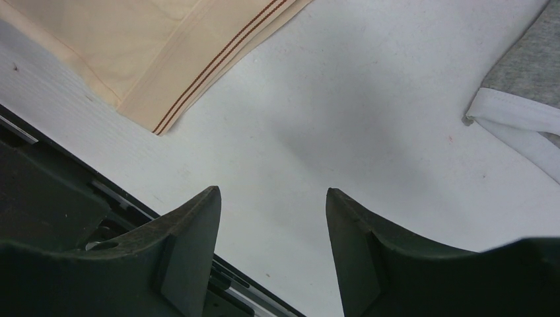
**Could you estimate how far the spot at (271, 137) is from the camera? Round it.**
~21 cm

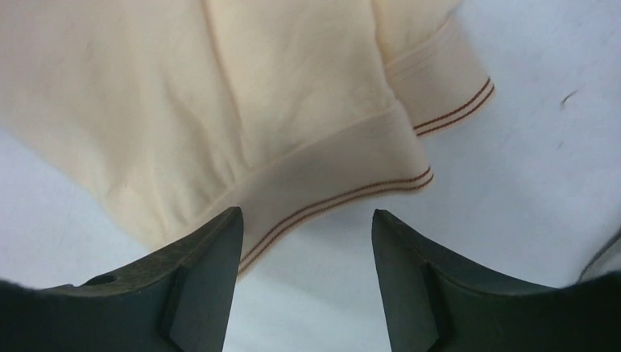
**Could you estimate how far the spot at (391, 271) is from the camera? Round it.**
~11 cm

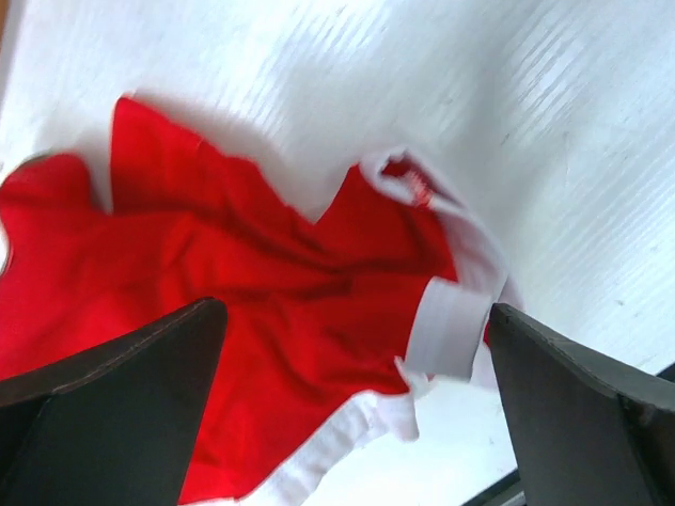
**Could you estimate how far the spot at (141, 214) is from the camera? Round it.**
~16 cm

